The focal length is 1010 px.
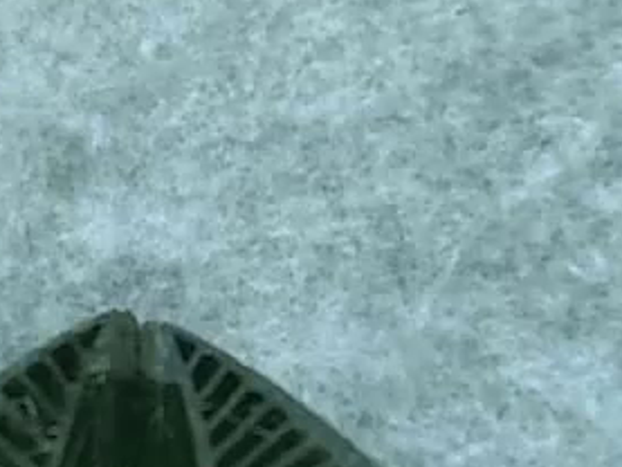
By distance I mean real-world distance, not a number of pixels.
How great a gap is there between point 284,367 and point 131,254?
0.087 ft

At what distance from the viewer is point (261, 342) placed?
140mm

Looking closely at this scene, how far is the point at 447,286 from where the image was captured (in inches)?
5.50

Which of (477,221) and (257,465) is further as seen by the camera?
(477,221)

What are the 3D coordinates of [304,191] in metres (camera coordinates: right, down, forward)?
(-0.001, -0.006, 0.142)

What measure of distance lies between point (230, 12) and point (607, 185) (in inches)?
2.26

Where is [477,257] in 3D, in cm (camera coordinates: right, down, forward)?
(2.2, 0.3, 14.0)

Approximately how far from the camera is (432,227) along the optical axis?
14.0 cm

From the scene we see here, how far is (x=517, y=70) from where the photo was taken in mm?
141

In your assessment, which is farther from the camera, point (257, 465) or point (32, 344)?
point (32, 344)

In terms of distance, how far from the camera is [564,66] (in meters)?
0.140

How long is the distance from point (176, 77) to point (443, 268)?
0.047 m

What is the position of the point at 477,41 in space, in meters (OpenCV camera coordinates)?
(0.023, -0.027, 0.142)

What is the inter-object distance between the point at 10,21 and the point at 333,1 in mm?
50

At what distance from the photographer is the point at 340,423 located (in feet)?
0.459

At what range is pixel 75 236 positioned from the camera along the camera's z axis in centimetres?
14.4

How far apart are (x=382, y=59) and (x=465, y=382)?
4.5 centimetres

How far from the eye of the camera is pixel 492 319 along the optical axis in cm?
13.9

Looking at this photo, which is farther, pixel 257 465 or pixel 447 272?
pixel 447 272

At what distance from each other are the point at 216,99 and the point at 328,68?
0.66 inches

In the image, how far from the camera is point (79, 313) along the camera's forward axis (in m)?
0.143
